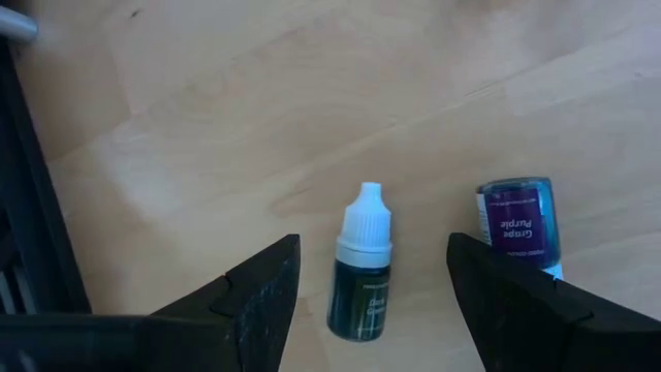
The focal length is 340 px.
### What's the depth to the spot at pixel (320, 25)? Tell me briefly.
Maybe 4.9 in.

### What's the depth to the spot at pixel (308, 159)? Tell me briefly.
Maybe 5.1 in.

### What's the depth to the purple-labelled bottle at (515, 221)? Tell me briefly.
Maybe 3.6 in.

### What's the depth to the spot at pixel (426, 220)? Tell me briefly.
Maybe 4.7 in.

### What's the depth to the spot at pixel (555, 91)? Tell me briefly.
Maybe 4.3 in.

